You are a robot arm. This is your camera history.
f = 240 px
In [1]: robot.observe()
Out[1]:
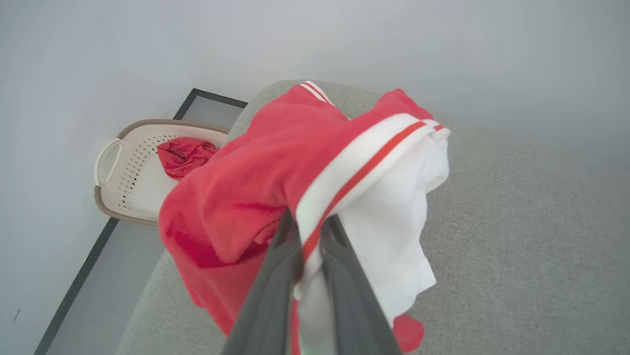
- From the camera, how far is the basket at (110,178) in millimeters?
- Around 565mm.
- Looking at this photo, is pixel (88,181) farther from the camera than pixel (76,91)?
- Yes.
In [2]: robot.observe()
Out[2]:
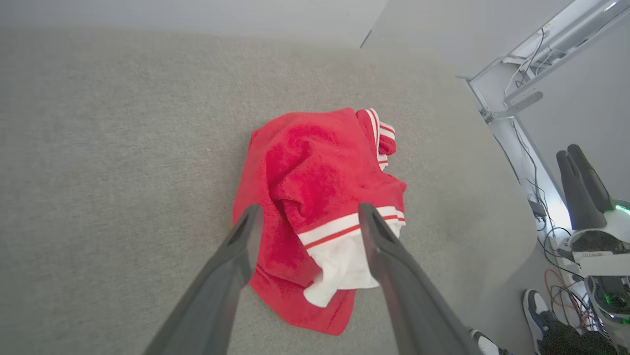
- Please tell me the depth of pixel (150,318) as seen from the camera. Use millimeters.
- Around 187mm.
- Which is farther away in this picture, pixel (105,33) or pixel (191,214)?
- Pixel (105,33).
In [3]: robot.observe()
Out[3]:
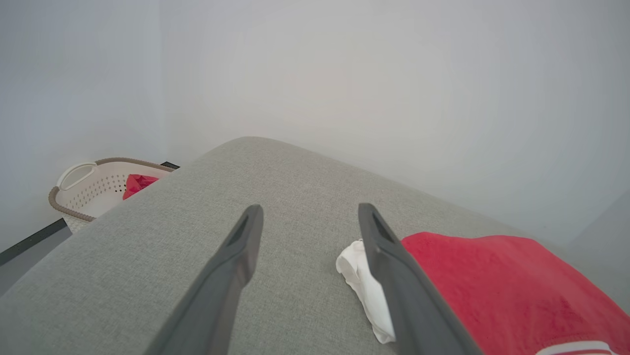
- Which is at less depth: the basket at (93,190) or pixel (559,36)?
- Pixel (559,36).
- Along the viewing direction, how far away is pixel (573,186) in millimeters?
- Around 599mm.
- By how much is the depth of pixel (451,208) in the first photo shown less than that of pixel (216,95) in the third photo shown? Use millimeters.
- 447mm.
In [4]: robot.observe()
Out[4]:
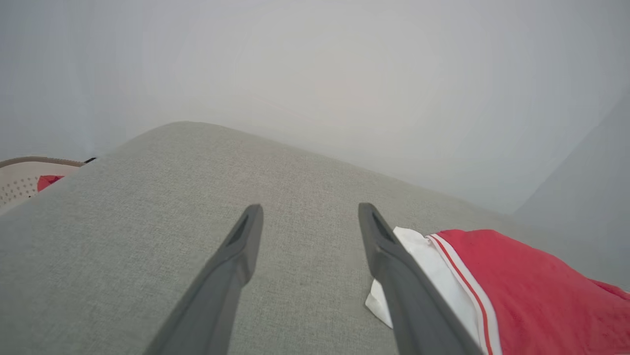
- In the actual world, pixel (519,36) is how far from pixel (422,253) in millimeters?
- Around 531mm.
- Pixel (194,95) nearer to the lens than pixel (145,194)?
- No.
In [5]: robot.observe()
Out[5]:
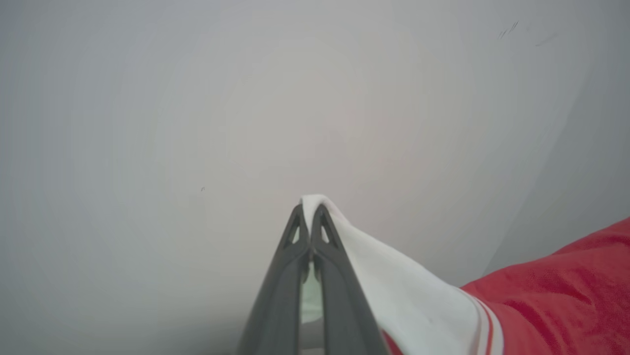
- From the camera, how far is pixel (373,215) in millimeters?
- Around 512mm.
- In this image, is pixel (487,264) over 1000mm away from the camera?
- No.
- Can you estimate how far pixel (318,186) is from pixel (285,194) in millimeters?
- Around 63mm.
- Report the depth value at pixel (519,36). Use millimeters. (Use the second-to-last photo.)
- Around 492mm.
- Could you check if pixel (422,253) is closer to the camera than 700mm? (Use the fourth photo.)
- Yes.
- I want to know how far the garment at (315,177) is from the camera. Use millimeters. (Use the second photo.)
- Around 192mm.
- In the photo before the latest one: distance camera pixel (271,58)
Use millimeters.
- Around 554mm.
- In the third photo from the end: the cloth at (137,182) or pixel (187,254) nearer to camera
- Pixel (187,254).
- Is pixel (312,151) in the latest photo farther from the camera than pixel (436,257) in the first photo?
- Yes.
